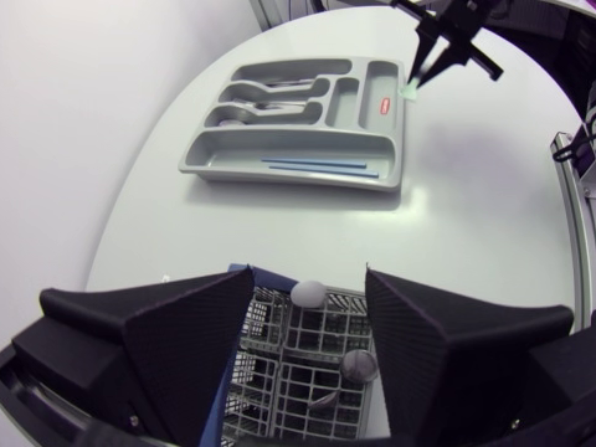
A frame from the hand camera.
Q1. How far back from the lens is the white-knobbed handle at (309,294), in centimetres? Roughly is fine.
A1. 20 centimetres.

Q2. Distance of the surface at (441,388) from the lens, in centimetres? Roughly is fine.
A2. 4 centimetres.

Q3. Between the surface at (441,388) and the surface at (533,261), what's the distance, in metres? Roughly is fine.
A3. 0.36 metres.

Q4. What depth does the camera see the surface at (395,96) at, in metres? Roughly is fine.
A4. 0.44 metres.

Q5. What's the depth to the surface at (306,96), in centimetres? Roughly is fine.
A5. 49 centimetres.

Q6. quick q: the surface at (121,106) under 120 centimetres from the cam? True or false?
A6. True.

